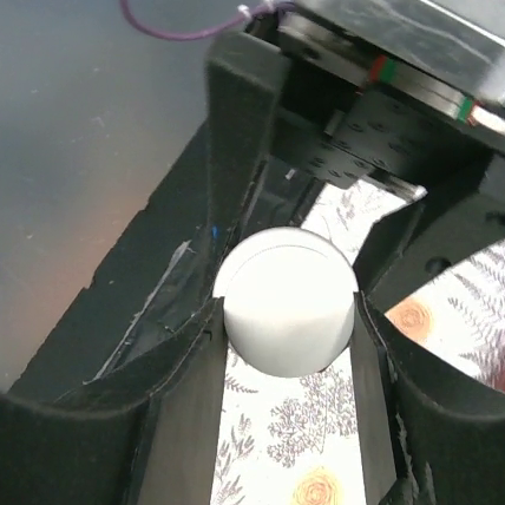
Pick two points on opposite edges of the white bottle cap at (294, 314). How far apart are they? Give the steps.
Actual span ≈ 4.5 cm
Edge pixels: (265, 230), (314, 372)
Span in the image = √((314 - 265)² + (372 - 230)²) = 150 px
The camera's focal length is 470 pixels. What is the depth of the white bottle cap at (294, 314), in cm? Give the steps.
Depth = focal length × actual span / span in the image = 470 × 4.5 / 150 = 14.1 cm
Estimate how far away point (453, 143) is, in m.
0.127
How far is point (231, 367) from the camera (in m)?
0.089
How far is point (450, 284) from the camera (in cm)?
37.6
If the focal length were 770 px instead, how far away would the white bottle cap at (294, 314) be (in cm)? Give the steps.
Depth = focal length × actual span / span in the image = 770 × 4.5 / 150 = 23.1 cm
